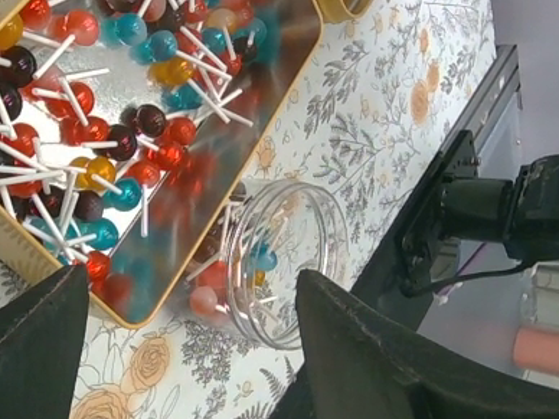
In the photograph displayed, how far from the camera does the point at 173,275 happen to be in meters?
0.234

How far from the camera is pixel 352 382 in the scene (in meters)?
0.101

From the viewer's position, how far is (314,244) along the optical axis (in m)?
0.410

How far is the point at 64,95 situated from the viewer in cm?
21.1

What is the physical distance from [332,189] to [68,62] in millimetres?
235

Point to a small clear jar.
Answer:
(288, 255)

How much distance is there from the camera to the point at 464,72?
633 millimetres

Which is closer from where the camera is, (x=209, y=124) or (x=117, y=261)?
(x=117, y=261)

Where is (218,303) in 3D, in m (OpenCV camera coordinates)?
(-0.031, 0.047, 0.281)

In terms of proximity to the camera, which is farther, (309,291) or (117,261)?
(117,261)

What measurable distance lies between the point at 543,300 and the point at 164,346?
0.848m

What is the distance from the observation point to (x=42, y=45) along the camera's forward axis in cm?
21.3

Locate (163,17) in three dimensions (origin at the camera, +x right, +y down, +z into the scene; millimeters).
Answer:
(-54, -89, 258)

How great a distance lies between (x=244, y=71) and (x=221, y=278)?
108 mm

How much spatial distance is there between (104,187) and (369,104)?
0.278 m

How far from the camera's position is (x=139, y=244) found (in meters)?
0.253

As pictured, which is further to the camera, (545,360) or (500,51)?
(545,360)

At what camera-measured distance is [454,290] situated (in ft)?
2.192
